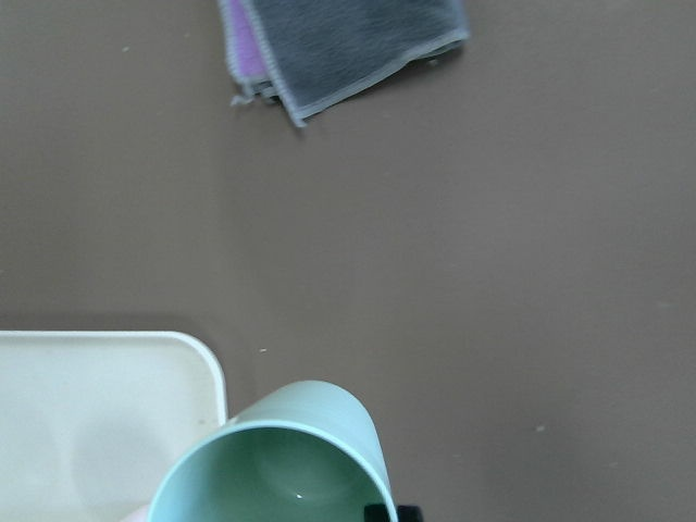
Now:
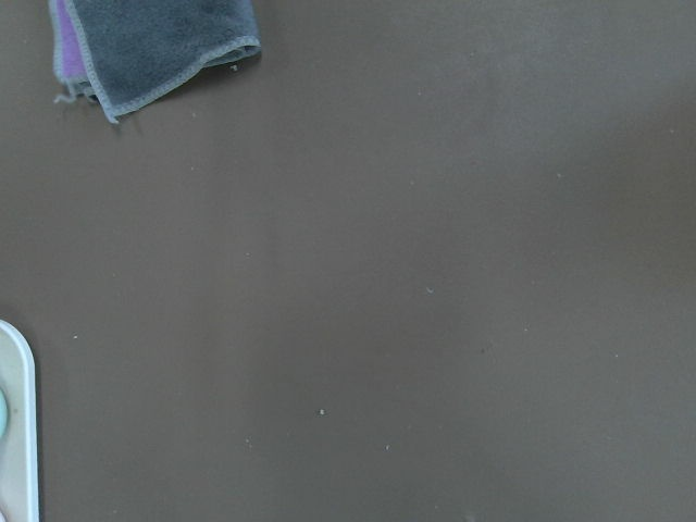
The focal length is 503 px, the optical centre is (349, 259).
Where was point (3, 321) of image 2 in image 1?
[185, 333]
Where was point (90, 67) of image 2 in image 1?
[273, 66]
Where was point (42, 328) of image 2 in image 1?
[225, 340]
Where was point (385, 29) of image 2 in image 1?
[610, 15]
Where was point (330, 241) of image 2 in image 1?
[542, 250]
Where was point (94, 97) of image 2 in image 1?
[275, 98]
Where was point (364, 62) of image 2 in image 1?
[585, 53]
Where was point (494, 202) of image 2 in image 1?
out of view
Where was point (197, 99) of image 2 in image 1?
[389, 97]
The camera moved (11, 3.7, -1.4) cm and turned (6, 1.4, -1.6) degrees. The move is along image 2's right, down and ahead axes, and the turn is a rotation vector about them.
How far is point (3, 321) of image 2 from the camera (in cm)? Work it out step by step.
Match in image 1: (185, 333)
Lens distortion: small
With the camera's turn undone = (185, 333) rotated by (-6, -1.4, 1.6) degrees = (165, 384)
Parallax in x = 165 - 3 = 162 px
Pixels from centre = 165 - 349 = -184 px
Depth = (focal length * move right - pixels from centre * move ahead) / parallax = (503 * 11 - (-184) * (-1.4)) / 162 = (5533 - 257.6) / 162 = 5275.4 / 162 = 32.6 cm
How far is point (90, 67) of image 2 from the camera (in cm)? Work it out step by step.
Match in image 1: (273, 66)
Lens distortion: small
With the camera's turn undone = (273, 66) rotated by (-6, -1.4, 1.6) degrees = (268, 122)
Parallax in x = 268 - 90 = 178 px
Pixels from centre = 268 - 349 = -81 px
Depth = (focal length * move right - pixels from centre * move ahead) / parallax = (503 * 11 - (-81) * (-1.4)) / 178 = (5533 - 113.4) / 178 = 5419.6 / 178 = 30.4 cm
